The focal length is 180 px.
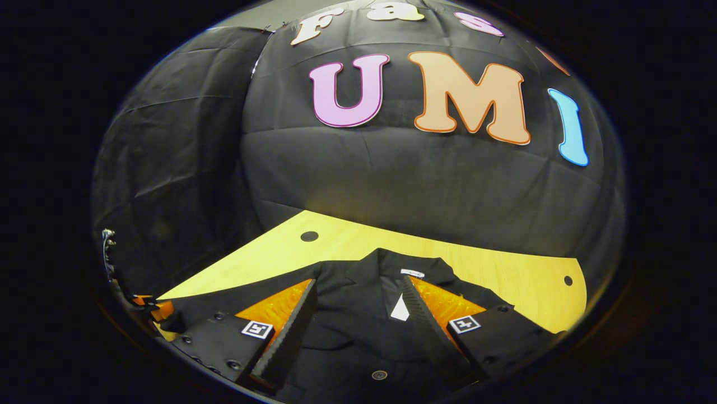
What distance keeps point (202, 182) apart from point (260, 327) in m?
0.867

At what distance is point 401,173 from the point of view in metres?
0.501

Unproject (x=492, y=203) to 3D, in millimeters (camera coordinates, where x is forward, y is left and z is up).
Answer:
(410, -384, 50)

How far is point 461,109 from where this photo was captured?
336 mm

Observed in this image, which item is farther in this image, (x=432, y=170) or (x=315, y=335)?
(x=432, y=170)

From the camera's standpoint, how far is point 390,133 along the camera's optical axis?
462mm

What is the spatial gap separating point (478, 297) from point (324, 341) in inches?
11.41

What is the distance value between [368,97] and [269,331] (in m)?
0.601

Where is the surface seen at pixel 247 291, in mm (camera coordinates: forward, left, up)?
(289, 209, -158)

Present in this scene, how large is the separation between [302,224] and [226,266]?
0.295m

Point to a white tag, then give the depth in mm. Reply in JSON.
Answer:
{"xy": [400, 310], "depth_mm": 279}

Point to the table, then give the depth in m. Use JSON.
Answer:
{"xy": [504, 269], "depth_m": 0.338}

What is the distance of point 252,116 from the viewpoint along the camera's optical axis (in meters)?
0.622

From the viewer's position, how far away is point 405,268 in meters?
0.373

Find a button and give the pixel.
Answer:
(379, 374)

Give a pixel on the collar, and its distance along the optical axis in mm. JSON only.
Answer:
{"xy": [404, 262], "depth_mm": 390}

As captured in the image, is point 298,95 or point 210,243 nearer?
point 298,95

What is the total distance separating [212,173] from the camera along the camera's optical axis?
63.0cm

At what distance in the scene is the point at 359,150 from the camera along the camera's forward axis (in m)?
0.524

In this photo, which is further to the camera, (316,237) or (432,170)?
(316,237)

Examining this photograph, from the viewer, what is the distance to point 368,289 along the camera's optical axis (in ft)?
1.060
